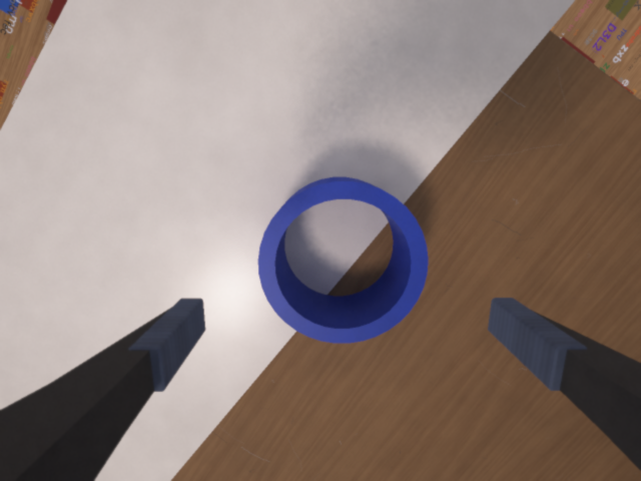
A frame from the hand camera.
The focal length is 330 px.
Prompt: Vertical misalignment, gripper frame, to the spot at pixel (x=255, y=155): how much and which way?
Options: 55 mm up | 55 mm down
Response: 55 mm up

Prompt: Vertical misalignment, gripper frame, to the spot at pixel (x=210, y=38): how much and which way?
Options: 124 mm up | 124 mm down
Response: 124 mm up

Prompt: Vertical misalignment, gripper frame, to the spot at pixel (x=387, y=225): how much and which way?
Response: 8 mm up

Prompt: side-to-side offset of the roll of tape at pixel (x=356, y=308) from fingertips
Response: 15 mm to the right

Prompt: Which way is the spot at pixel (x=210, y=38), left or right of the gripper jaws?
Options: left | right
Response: left

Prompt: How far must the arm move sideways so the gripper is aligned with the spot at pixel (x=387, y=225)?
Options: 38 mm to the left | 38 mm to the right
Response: 38 mm to the right

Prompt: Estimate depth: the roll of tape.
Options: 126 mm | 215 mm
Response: 215 mm

